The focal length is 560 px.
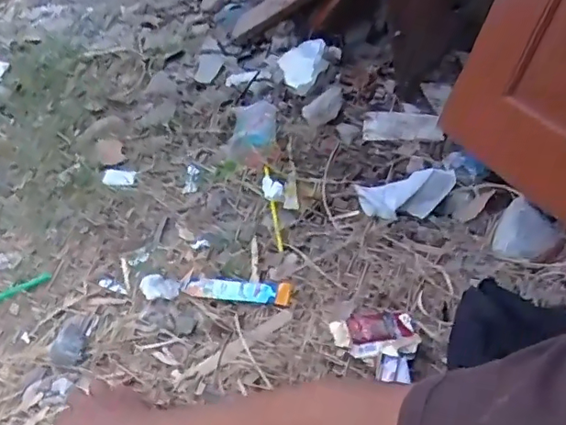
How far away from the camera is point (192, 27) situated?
1434 mm

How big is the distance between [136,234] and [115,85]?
0.557m

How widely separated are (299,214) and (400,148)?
0.269m

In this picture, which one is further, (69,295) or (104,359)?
(69,295)

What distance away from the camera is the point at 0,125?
115.7 cm

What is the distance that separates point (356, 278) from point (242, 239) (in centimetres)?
18.9

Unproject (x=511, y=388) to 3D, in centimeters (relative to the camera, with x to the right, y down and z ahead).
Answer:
(11.1, 8.6, 27.4)

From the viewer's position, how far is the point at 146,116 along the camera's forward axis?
1.133m

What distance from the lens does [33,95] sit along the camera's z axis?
1.214m

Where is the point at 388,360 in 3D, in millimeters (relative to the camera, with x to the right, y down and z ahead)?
(118, 166, 630)

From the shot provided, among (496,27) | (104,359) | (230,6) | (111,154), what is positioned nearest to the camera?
(104,359)

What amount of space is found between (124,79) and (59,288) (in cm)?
66.1

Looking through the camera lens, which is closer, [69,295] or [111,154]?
[69,295]

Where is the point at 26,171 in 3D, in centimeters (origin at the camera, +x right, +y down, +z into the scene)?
(-46.6, -7.5, 100.9)

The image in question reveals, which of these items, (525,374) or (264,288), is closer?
(525,374)

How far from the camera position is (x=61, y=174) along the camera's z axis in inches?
37.78

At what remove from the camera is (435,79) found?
1193mm

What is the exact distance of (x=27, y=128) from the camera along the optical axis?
1.115 m

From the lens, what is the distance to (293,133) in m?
1.046

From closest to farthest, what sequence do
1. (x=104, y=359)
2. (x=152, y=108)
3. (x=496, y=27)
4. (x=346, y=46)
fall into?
(x=104, y=359), (x=496, y=27), (x=152, y=108), (x=346, y=46)

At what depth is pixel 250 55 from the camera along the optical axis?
128.9 cm

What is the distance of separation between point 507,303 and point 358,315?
17.5 cm

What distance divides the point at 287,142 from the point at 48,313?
0.498 metres
